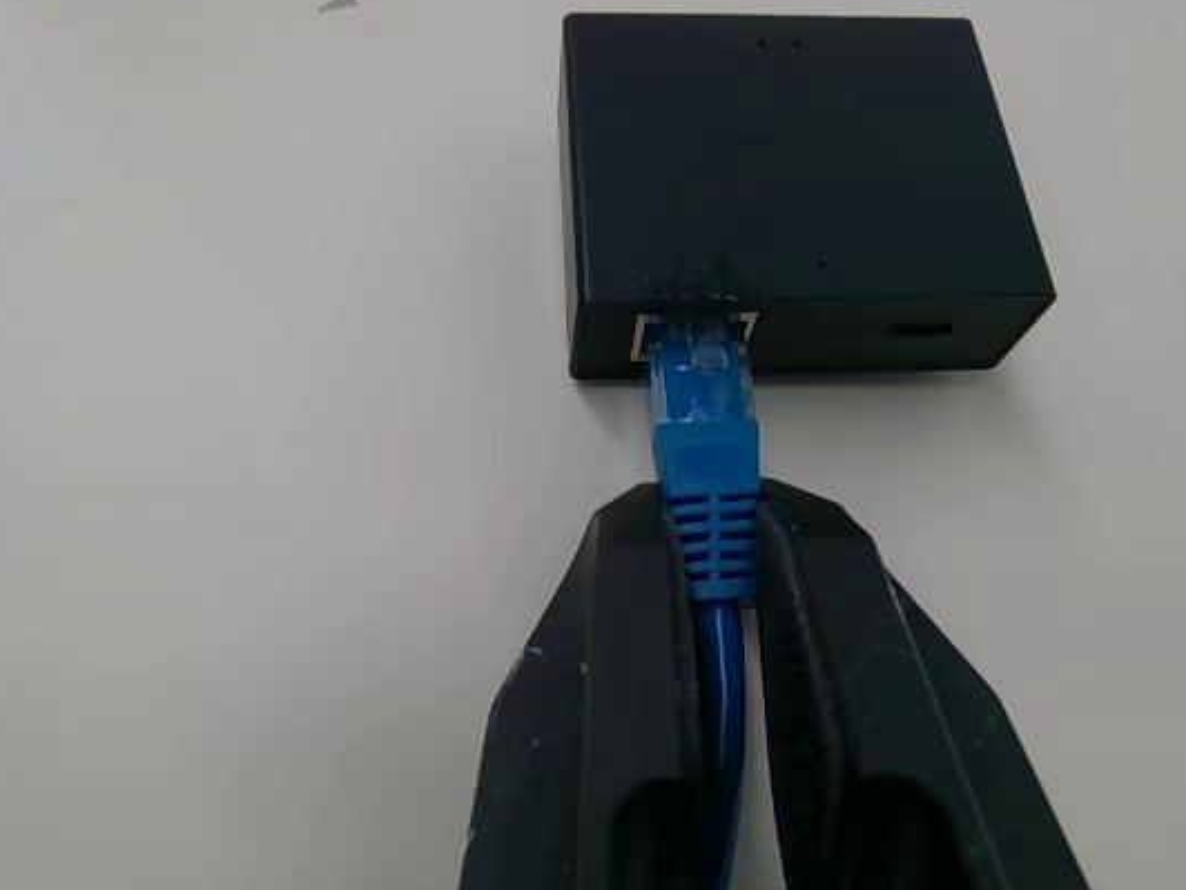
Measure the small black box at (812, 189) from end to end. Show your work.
True span ≈ 5.5 cm
Opposite edges: (564, 196), (1019, 184)
Apparent span = √((1019 − 564)² + (196 − 184)²) = 455 px
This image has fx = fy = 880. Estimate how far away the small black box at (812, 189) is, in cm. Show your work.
Distance = focal length × true span ÷ apparent span = 880 × 5.5 ÷ 455 = 10.6 cm
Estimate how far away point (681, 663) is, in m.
0.07
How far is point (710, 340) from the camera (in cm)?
10.0
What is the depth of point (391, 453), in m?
0.11
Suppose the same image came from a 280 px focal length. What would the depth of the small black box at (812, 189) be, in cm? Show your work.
Distance = focal length × true span ÷ apparent span = 280 × 5.5 ÷ 455 = 3.4 cm
